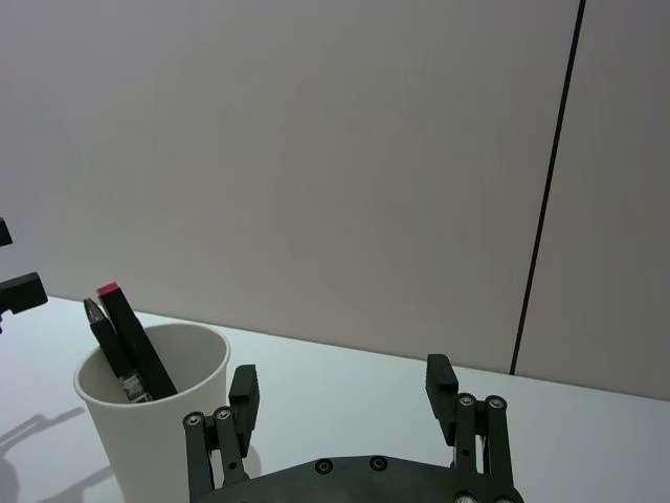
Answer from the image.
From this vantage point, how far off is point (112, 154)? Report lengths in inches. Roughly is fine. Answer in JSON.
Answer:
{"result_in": 18}
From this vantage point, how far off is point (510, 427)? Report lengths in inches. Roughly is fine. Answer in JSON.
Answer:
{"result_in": 14}
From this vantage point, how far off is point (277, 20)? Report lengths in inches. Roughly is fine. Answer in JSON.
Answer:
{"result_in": 15}
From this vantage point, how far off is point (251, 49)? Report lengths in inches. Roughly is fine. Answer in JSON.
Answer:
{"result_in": 15}
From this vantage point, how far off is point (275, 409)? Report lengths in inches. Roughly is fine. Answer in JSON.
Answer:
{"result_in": 15}
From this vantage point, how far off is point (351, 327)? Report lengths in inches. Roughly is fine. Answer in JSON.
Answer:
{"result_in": 18}
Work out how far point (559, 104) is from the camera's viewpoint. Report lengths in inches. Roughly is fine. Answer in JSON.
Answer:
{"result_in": 13}
